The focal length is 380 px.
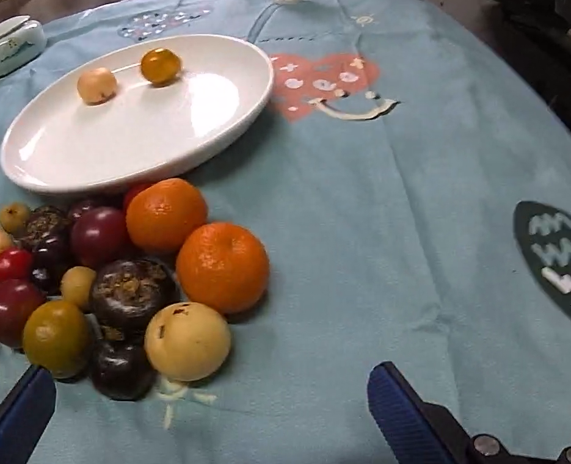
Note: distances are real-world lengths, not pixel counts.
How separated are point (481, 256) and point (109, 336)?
0.696ft

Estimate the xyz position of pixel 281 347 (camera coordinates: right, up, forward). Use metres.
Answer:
(-0.001, -0.056, 0.177)

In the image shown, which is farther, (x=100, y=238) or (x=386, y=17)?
(x=386, y=17)

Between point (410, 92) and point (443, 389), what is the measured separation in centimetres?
26.6

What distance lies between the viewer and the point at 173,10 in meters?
0.562

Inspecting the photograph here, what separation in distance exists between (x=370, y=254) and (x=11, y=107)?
19.27 inches

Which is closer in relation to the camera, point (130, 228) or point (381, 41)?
point (130, 228)

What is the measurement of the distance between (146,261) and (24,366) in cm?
9.7

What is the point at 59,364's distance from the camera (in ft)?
0.489

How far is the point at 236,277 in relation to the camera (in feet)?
0.559

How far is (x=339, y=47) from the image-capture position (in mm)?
393

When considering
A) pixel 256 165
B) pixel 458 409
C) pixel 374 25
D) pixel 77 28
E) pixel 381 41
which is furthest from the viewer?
pixel 77 28

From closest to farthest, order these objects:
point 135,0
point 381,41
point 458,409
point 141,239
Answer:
point 458,409, point 141,239, point 381,41, point 135,0

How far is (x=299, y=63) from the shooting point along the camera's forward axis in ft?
1.222

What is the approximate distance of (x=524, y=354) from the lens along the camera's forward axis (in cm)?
16.3

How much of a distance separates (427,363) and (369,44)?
36.3 cm

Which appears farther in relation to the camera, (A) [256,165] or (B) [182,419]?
(A) [256,165]

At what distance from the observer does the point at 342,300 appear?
19.2cm

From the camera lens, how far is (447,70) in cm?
34.0

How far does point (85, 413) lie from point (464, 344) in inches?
7.59

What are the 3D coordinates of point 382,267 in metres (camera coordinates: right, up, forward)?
(0.054, -0.019, 0.203)

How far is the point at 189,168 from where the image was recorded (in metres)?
0.242

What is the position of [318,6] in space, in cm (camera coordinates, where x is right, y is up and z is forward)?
(6.7, 35.0, 51.1)
